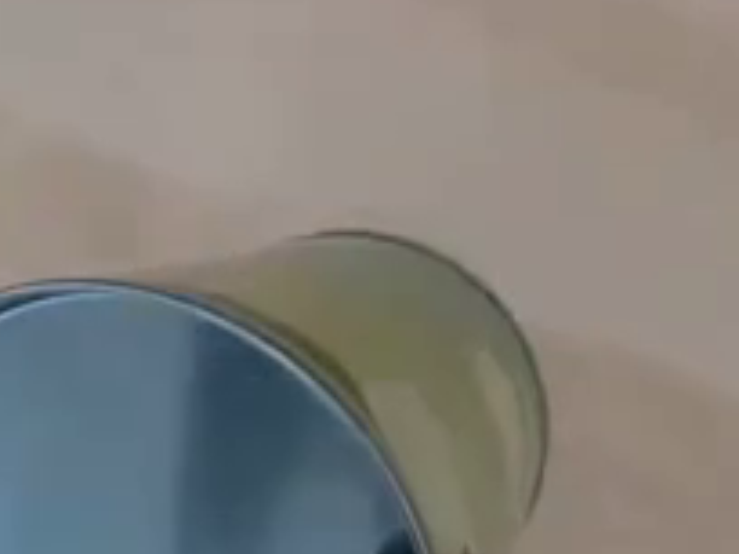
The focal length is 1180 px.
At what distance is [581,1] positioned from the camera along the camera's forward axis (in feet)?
1.085

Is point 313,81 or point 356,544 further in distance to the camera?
point 313,81

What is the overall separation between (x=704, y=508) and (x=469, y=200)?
103mm

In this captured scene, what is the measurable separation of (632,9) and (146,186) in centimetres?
14.0

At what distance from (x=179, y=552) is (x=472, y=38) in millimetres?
227

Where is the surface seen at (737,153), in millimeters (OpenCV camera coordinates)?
(99, -33, 328)

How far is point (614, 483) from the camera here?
0.308 m

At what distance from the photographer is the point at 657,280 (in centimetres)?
31.9

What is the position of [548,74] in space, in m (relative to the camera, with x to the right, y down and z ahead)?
(0.048, -0.054, 0.326)

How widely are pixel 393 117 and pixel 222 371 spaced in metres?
0.205

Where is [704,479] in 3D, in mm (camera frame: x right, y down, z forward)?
(89, 54, 311)

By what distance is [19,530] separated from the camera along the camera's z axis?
4.95 inches

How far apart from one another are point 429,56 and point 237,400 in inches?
8.48

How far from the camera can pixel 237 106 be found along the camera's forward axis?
1.038ft

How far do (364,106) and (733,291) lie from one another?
111 millimetres

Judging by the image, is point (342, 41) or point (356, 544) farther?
point (342, 41)

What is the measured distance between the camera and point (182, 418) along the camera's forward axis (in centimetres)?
12.3

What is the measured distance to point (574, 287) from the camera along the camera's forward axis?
316mm

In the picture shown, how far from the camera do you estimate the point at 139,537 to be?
4.92 inches

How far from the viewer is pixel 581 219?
0.320m

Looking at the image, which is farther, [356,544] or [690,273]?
[690,273]
